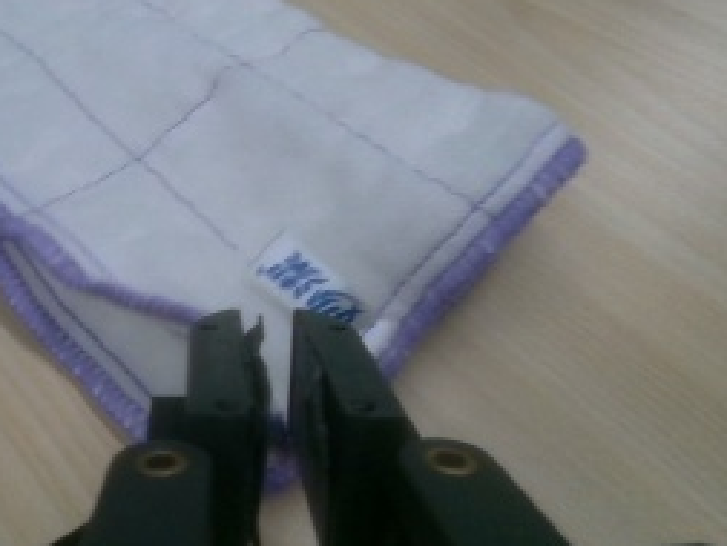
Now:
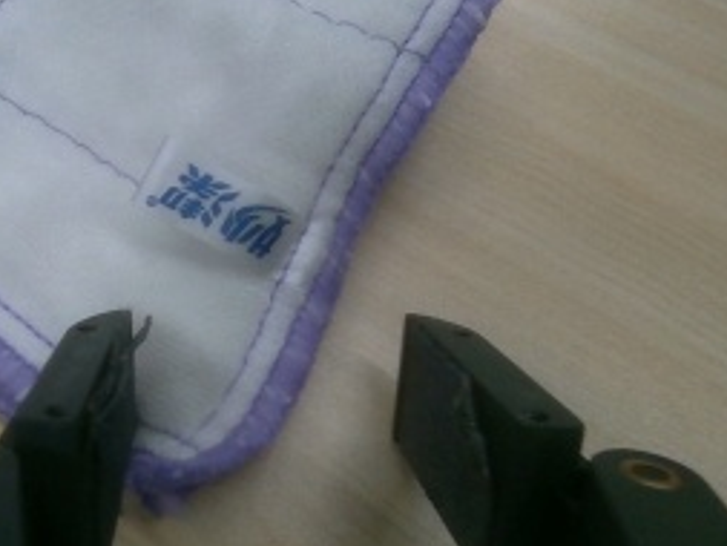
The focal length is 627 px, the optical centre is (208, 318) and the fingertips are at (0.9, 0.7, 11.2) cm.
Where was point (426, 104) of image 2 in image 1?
[489, 251]
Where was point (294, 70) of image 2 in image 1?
[388, 207]
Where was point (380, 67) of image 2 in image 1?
[456, 216]
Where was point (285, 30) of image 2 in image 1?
[388, 178]
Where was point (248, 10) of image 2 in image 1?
[363, 159]
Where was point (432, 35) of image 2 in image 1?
[502, 202]
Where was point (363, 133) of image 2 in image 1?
[434, 263]
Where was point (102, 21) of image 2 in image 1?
[250, 142]
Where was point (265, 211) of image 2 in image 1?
[344, 298]
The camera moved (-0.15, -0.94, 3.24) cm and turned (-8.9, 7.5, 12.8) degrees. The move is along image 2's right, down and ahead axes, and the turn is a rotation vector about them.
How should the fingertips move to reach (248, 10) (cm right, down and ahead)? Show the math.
Same point in image 1: (363, 159)
Lens distortion: small, but the point shifts too little to triangulate reliably
Depth by eye: about 13.3 cm
Right of the camera = (x - centre x) * depth / focal length = (248 - 208) * 13.3 / 627 = 0.8 cm
Down from the camera = (y - centre y) * depth / focal length = (10 - 318) * 13.3 / 627 = -6.5 cm
From the fingertips = (right, down, depth) - fingertips = (0.8, -6.5, 13.3) - (0.9, 0.7, 11.2) = (-0.1, -7.2, 2.1) cm
If I closed now, would that point be between the fingertips? no
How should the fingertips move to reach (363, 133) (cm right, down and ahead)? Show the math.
Same point in image 1: (434, 263)
Lens distortion: small
With the camera's turn undone = (434, 263) rotated by (8.9, -7.5, -12.8) degrees = (323, 127)
Parallax in x = 323 - 363 = -40 px
Pixels from centre = 323 - 208 = 115 px
Depth = (focal length * move right - pixels from centre * move ahead) / parallax = (627 * (-0.15) - 115 * 3.24) / (-40) = (-94.05 - 372.6) / (-40) = -466.65 / (-40) = 11.7 cm
Right of the camera = (x - centre x) * depth / focal length = (363 - 208) * 11.7 / 627 = 2.9 cm
Down from the camera = (y - centre y) * depth / focal length = (133 - 318) * 11.7 / 627 = -3.5 cm
From the fingertips = (right, down, depth) - fingertips = (2.9, -3.5, 11.7) - (0.9, 0.7, 11.2) = (2.0, -4.2, 0.5) cm
If I closed now, would that point be between the fingertips? no
